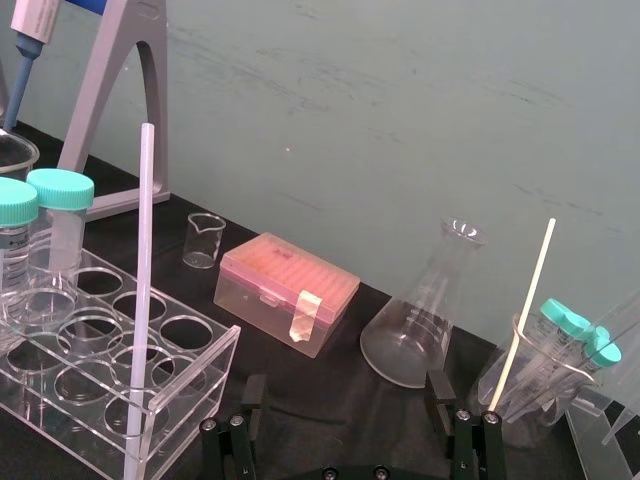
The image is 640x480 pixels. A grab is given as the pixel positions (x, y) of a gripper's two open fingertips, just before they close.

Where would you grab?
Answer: [[173, 239], [229, 250]]

